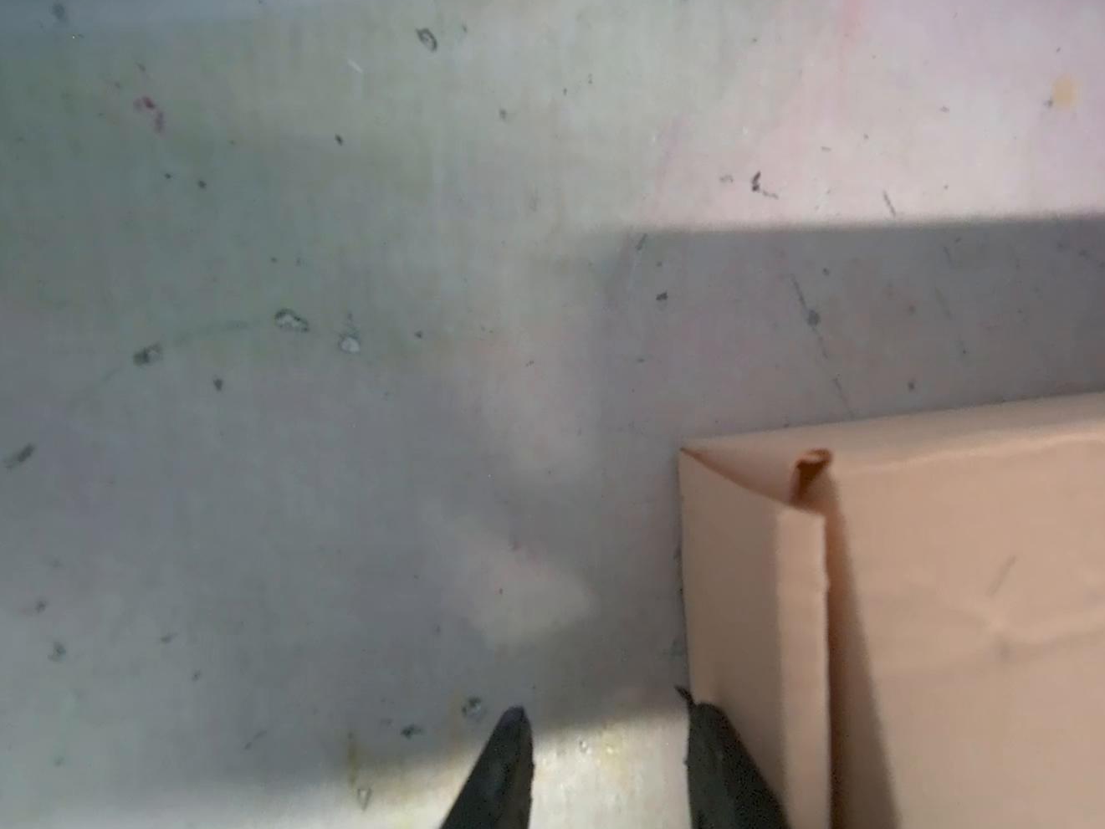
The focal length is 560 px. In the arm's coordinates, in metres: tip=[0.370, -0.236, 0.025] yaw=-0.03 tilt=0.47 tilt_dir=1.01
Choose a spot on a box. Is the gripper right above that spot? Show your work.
Box: pixel (1060, 630)
Going straight down, the gripper lands at: (595, 677)
Error right in the picture ~ 0.061 m
Error up in the picture ~ 0.019 m
Picture right, in the arm's axes = (cos(yaw), sin(yaw)) = (cos(-0.03), sin(-0.03)) = (1.000, -0.030)
Picture up, in the arm's axes = (-sin(yaw), cos(yaw)) = (0.030, 1.000)
Move = error right * picture right + error up * picture up = 0.061 * (1.000, -0.030) + 0.019 * (0.030, 1.000) = (0.062, 0.017) m
New position = tip + move = (0.370, -0.236) + (0.062, 0.017) = (0.432, -0.219) m
Length of the move = sqrt(0.062**2 + 0.017**2) = 0.064 m
Lined up (within 0.02 m)? 0.064 >= 0.02, so no
